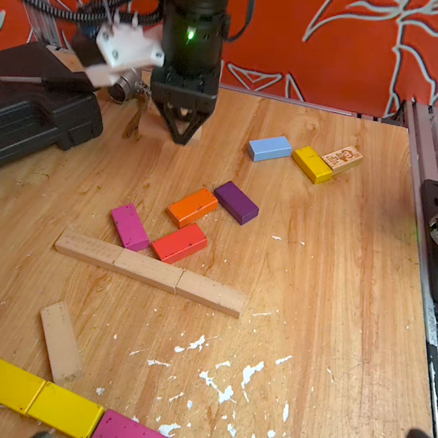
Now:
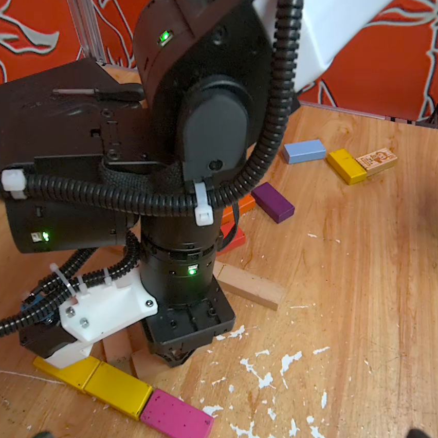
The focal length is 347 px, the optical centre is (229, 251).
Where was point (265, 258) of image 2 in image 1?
[228, 262]
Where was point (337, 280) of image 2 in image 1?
[301, 284]
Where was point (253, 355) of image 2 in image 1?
[213, 367]
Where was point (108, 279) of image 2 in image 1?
moved
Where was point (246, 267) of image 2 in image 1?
[207, 273]
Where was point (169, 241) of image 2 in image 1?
moved
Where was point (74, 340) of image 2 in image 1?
moved
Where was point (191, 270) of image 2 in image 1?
moved
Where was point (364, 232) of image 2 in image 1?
[328, 233]
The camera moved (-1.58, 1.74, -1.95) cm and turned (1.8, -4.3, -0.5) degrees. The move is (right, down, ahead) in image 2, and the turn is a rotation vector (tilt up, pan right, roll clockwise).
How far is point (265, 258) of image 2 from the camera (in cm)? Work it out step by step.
Match in image 1: (228, 262)
Lens distortion: small
Without the rotation = (228, 262) rotated by (-1.8, 4.3, 0.5) degrees = (254, 273)
Shift in y = 273 − 258 = 15 px
Pixels from centre = 273 − 251 = 22 px
Depth = (focal length × move down − pixels from centre × move ahead) ÷ shift = (347 × 1.74 − 22 × (-1.95)) ÷ 15 = (603.78 − (-42.9)) ÷ 15 = 646.68 ÷ 15 = 43.1 cm
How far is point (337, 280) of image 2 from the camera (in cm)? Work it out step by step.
Match in image 1: (301, 284)
Lens distortion: small
Without the rotation = (301, 284) rotated by (-1.8, 4.3, 0.5) degrees = (329, 297)
Shift in y = 297 − 280 = 17 px
Pixels from centre = 297 − 251 = 46 px
Depth = (focal length × move down − pixels from centre × move ahead) ÷ shift = (347 × 1.74 − 46 × (-1.95)) ÷ 17 = (603.78 − (-89.7)) ÷ 17 = 693.48 ÷ 17 = 40.8 cm
